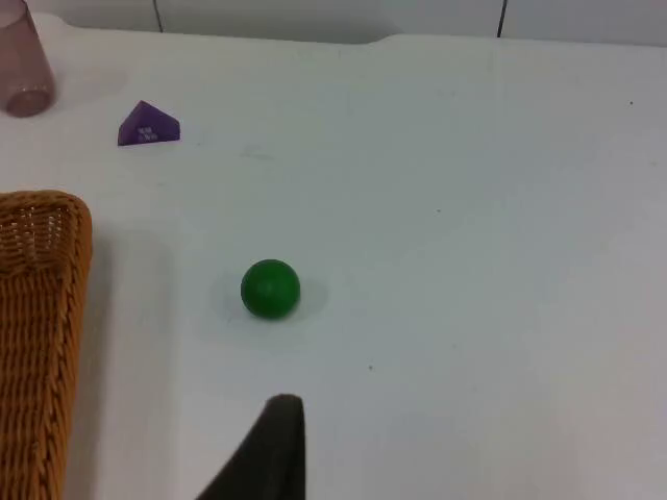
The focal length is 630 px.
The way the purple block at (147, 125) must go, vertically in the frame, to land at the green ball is down.
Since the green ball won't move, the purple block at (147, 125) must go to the right in the image to meet it.
